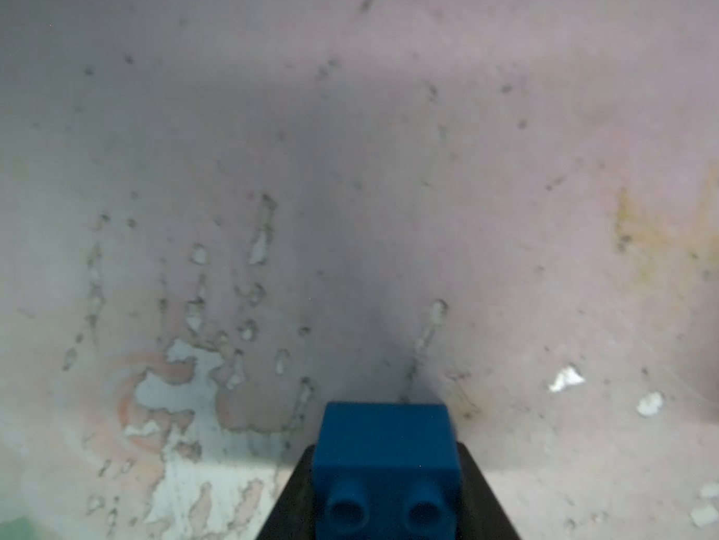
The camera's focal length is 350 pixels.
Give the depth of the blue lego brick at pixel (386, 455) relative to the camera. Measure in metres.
Close to 0.076 metres.

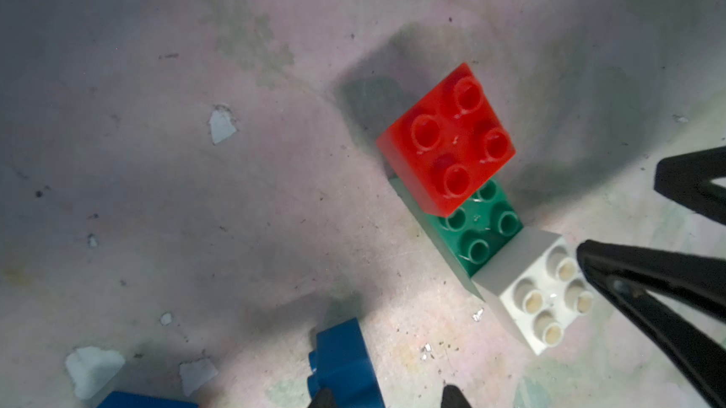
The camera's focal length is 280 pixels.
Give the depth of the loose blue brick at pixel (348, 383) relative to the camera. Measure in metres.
Close to 0.098 metres.

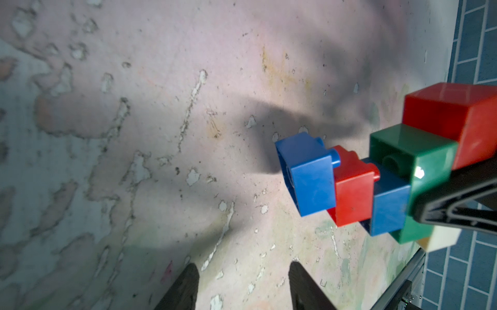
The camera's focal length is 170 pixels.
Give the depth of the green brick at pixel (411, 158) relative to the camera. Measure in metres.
Close to 0.094 metres.

